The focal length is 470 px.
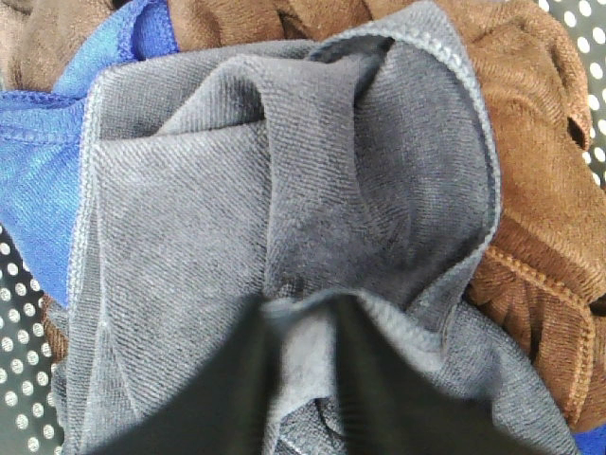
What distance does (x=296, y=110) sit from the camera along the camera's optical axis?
0.131 metres

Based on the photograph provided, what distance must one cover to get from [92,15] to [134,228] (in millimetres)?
88

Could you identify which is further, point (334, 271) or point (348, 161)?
point (334, 271)

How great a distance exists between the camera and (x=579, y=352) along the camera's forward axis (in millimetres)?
169

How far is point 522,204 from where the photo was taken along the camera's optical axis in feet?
0.556

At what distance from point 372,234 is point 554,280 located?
0.235 ft

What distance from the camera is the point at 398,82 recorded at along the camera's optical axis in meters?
0.147

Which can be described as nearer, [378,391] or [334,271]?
[378,391]

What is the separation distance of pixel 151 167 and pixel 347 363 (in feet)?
0.258

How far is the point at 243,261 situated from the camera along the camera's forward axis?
0.539 ft

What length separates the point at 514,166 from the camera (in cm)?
16.9

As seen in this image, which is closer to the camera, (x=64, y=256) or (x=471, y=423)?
(x=471, y=423)

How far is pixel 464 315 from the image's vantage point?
0.180 meters

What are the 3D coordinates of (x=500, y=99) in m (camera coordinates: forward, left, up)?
(0.169, -0.072, 0.039)

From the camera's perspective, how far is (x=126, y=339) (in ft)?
0.515

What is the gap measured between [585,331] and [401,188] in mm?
83

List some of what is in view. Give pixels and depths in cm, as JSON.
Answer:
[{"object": "blue cloth", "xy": [38, 161], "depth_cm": 18.3}, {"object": "perforated basket", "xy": [16, 283], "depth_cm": 21.4}, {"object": "towel", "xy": [190, 218], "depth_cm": 14.9}]

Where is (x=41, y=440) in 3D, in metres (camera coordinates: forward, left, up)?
(0.192, 0.106, -0.095)
